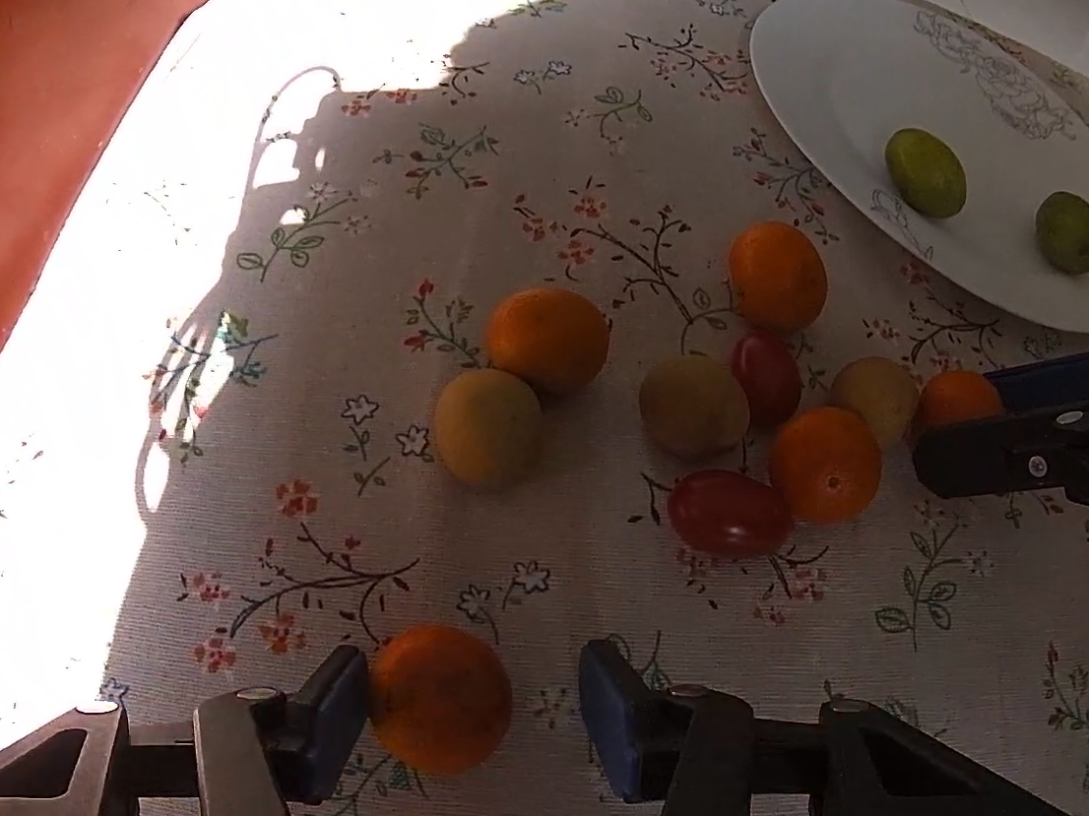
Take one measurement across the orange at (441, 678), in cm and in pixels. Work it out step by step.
Real span ~ 3.0 cm
Edge pixels: (441, 625), (441, 773)
Span in pixels = 773 - 625 = 148 px
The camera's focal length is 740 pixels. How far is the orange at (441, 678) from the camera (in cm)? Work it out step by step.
Depth = focal length * real span / span in pixels = 740 * 3.0 / 148 = 15.0 cm
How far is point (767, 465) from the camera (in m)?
0.191
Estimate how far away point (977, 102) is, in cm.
25.6
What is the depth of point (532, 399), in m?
0.181
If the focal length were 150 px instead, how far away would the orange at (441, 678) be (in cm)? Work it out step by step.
Depth = focal length * real span / span in pixels = 150 * 3.0 / 148 = 3.0 cm
